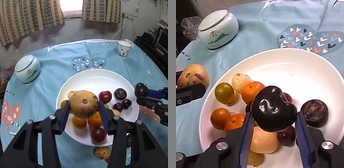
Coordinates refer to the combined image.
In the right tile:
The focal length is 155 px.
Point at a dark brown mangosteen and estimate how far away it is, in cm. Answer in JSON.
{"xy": [314, 113], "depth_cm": 20.2}
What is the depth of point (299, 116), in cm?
11.1
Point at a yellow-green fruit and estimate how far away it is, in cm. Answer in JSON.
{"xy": [224, 92], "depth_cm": 27.4}
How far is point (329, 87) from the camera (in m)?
0.23
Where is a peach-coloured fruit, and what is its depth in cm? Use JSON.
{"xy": [263, 139], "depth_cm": 18.6}
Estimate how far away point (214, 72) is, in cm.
37.0
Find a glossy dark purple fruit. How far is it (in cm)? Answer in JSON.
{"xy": [273, 112], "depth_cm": 10.9}
